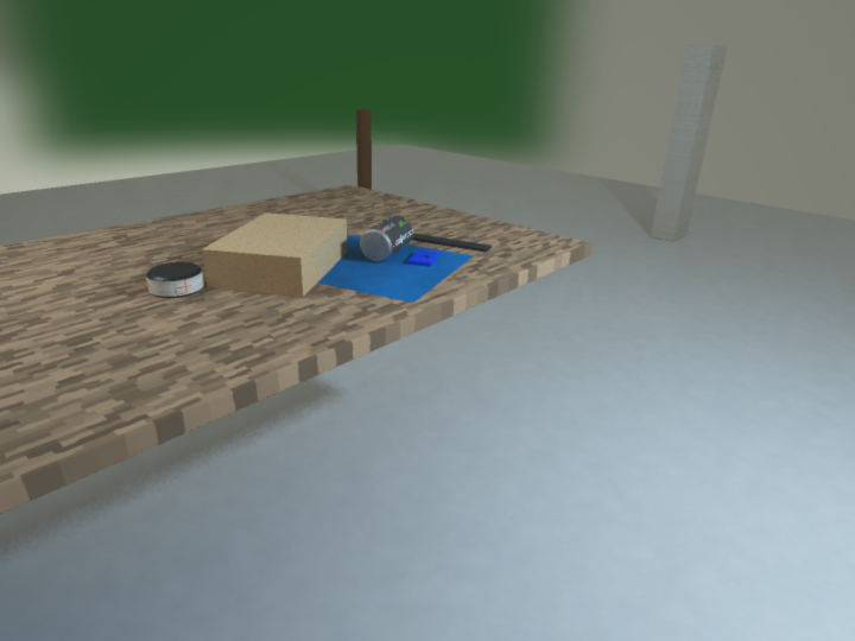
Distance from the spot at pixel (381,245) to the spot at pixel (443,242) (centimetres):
18
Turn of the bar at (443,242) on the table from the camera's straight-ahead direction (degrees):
66
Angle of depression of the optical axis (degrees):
25
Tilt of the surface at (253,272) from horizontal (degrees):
90
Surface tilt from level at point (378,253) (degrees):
89
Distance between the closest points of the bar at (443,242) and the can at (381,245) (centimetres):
5
